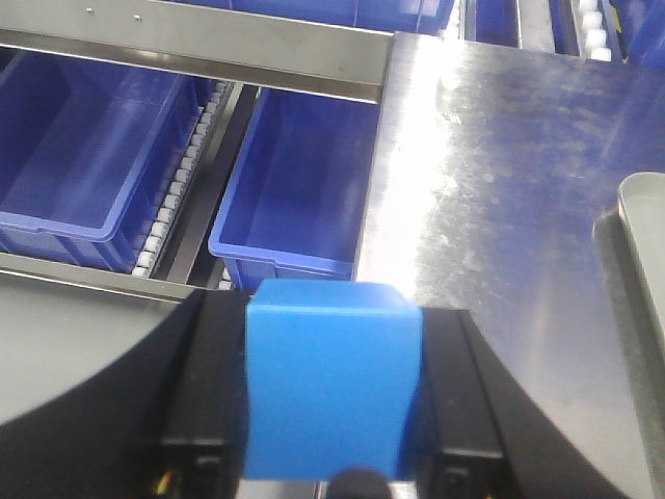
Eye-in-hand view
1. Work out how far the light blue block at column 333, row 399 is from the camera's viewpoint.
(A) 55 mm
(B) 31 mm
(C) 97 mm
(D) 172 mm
C
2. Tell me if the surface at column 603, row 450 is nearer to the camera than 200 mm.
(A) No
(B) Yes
A
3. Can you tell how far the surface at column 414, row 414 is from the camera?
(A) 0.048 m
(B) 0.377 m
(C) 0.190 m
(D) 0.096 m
D
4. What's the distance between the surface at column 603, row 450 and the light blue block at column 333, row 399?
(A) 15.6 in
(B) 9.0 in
B
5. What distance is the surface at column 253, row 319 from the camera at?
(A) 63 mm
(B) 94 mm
B
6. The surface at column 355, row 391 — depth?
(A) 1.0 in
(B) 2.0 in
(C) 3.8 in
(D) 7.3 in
C
